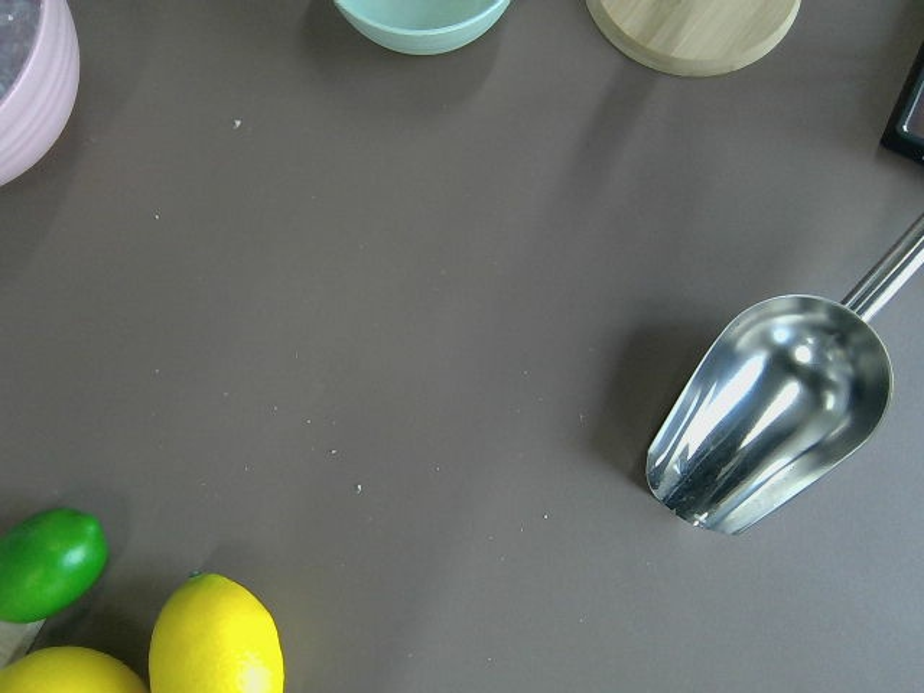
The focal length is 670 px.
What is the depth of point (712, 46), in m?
0.44
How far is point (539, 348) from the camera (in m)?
0.42
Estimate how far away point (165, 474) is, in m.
0.41
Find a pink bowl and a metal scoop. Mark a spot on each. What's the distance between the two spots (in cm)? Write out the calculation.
Pink bowl: pixel (36, 104), depth: about 37.2 cm
Metal scoop: pixel (787, 393), depth: about 38.9 cm
Offset across the image: about 45.8 cm
Depth offset = 38.9 - 37.2 = 1.7 cm
Distance = sqrt(offset across the image^2 + depth offset^2) = sqrt(45.8^2 + 1.7^2) = 45.8 cm
